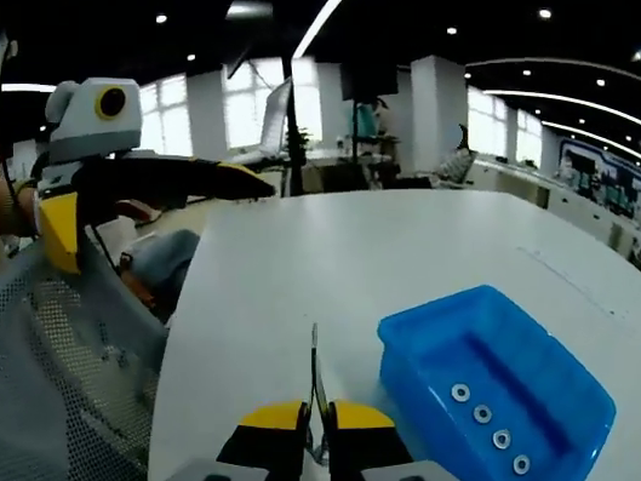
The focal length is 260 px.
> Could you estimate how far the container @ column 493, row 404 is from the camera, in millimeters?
~128 mm
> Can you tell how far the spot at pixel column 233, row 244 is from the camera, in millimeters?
~414 mm
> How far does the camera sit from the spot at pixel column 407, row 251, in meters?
~0.369 m
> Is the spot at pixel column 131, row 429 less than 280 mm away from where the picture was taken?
yes
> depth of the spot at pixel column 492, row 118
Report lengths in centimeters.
~401.8 cm
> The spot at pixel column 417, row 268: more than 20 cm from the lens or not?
yes
